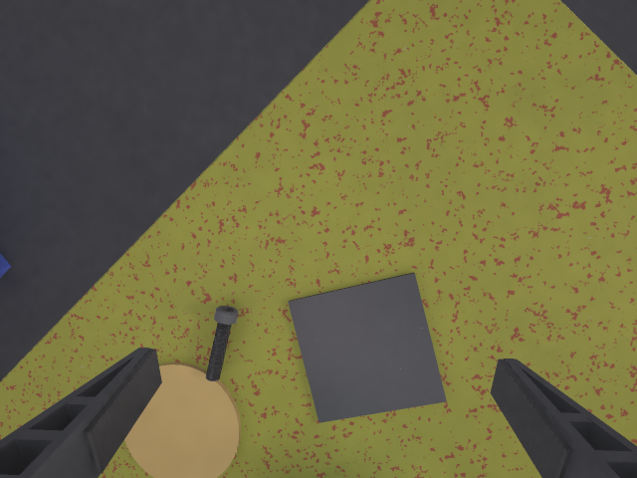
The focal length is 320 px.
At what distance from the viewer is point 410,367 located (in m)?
0.21

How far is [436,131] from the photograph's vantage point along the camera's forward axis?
0.676 ft

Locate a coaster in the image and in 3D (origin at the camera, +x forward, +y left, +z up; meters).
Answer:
[186,426], at (0.237, 0.097, -0.138)

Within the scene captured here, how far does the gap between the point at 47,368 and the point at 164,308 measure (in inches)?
4.51

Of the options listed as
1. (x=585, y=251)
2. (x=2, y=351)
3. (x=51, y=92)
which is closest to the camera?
(x=585, y=251)

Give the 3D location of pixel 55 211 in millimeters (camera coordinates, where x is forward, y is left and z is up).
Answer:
(1101, 902, 94)

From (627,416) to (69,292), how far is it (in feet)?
4.58

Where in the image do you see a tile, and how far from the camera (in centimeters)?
[367,349], 21.6 centimeters

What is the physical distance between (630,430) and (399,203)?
20.1cm

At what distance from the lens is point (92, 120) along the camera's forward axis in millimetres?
1064

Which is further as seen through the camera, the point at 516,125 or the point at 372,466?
the point at 372,466

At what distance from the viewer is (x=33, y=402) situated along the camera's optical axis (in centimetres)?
25.8

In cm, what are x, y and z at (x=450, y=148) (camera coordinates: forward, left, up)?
(20.6, -8.4, 5.8)

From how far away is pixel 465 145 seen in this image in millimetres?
204

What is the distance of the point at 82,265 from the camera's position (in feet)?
3.60

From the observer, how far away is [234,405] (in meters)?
0.23

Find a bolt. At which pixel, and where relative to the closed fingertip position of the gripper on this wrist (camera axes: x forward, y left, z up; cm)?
(221,340), offset (11.6, 6.9, -2.7)

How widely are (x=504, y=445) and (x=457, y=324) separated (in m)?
0.09

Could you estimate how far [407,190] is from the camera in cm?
21.0

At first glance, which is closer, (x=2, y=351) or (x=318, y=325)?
(x=318, y=325)
